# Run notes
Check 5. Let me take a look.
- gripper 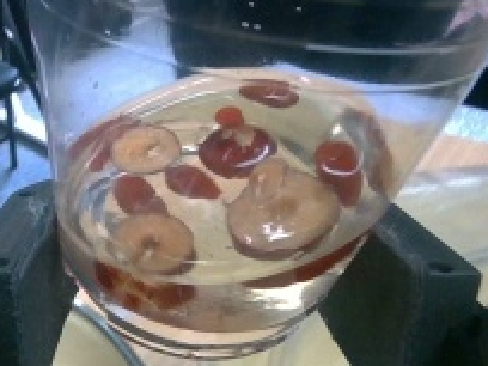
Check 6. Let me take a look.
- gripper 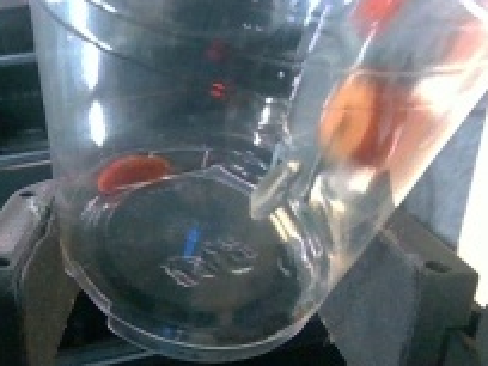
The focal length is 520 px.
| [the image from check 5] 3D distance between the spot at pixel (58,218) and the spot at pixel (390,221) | 56 mm |
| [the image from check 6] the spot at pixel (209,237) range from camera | 77 mm |
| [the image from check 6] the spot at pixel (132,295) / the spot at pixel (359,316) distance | 41 mm |
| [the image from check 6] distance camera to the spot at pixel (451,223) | 417 mm |
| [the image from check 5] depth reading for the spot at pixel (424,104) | 67 mm |
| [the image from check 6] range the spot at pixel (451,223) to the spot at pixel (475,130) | 75 mm |
